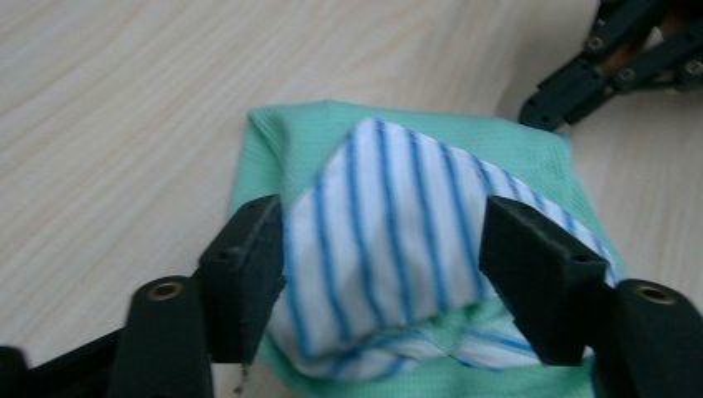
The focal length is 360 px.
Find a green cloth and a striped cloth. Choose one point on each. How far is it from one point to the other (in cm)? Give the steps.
Green cloth: at (295, 133), depth ≈ 15.9 cm
Striped cloth: at (383, 221), depth ≈ 14.1 cm
Gap across the image ≈ 5.3 cm
Depth gap = 15.9 - 14.1 = 1.8 cm
Total distance = √(gap across the image² + depth gap²) = √(5.3² + 1.8²) = 5.6 cm
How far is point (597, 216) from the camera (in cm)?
18.8
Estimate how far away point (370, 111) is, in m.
0.168
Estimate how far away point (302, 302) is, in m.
0.132
